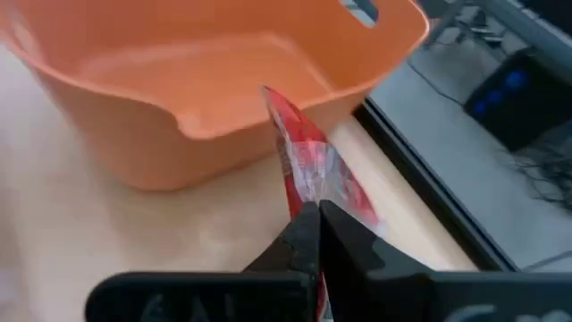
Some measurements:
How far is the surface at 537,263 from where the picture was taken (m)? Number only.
1.419
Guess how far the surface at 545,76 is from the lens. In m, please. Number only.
1.628
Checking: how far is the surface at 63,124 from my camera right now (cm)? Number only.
21.9
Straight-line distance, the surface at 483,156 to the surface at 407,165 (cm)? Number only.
185.2
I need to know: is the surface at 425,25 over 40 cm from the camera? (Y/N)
N
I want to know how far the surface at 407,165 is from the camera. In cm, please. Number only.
29.4
